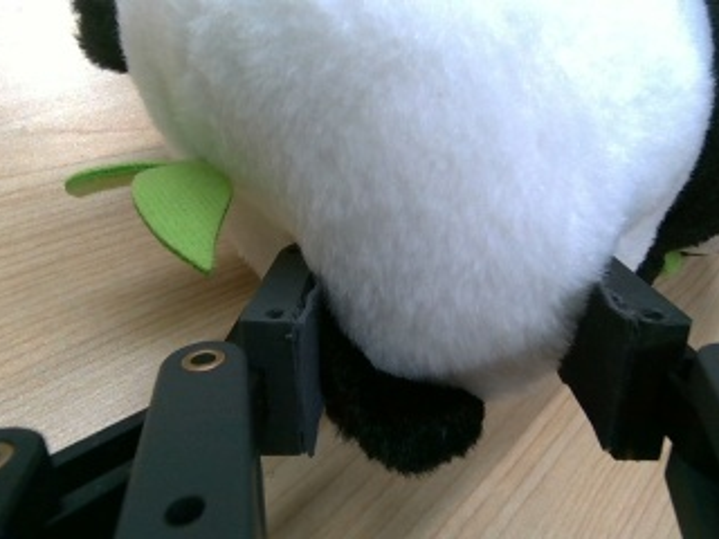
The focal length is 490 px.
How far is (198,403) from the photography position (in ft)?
0.198

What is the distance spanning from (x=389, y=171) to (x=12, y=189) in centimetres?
12.4

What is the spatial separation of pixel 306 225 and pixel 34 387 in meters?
0.082

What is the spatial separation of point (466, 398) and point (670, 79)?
0.069 m

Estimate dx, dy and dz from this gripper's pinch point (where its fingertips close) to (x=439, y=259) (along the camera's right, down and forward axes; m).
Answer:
(-0.005, -0.004, -0.037)

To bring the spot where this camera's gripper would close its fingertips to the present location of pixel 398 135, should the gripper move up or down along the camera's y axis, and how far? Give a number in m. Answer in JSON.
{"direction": "up", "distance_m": 0.021}

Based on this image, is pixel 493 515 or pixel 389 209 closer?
pixel 389 209

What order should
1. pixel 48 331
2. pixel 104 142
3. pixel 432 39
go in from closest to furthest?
pixel 432 39
pixel 48 331
pixel 104 142

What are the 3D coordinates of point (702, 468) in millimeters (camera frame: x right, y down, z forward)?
(45, 26, 60)

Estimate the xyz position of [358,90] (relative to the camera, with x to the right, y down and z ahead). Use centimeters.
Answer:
(0.0, -2.6, 7.0)

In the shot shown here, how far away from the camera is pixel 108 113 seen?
0.546 ft

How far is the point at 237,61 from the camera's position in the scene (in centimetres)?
7.7

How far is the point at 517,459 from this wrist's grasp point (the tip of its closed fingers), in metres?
0.065

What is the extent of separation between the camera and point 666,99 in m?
0.083

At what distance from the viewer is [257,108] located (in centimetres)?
7.7

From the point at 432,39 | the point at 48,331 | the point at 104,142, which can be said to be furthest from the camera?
the point at 104,142

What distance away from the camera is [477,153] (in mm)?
70

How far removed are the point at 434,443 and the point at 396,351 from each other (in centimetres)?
1.6

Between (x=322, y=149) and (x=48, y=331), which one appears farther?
(x=48, y=331)

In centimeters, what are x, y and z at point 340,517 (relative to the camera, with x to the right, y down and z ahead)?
(-0.4, 6.0, 11.7)

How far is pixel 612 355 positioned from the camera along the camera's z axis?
0.070 meters

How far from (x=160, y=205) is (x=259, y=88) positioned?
28 millimetres

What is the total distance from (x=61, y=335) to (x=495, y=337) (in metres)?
0.106

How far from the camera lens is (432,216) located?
7.2 cm

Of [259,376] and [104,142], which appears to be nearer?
[259,376]

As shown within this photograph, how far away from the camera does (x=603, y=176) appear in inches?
2.96

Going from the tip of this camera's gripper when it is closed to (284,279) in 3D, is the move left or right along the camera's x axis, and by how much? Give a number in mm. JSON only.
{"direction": "left", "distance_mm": 30}
